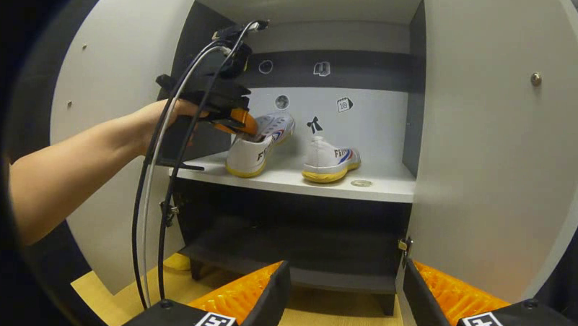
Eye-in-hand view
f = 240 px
Estimate depth: the spot at pixel (281, 92). A rough figure will do.
61 cm.
Of the two, the spot at pixel (195, 230) and the spot at pixel (281, 199), which one is farther back?
The spot at pixel (281, 199).
In this picture, how far from the camera is the spot at pixel (392, 241)? A rough figure will do.
45 cm.
